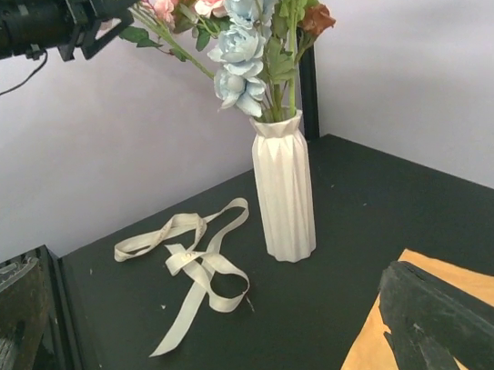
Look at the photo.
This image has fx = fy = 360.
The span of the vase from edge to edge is 79 mm.
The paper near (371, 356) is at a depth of 407 mm.
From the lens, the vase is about 485 mm away.
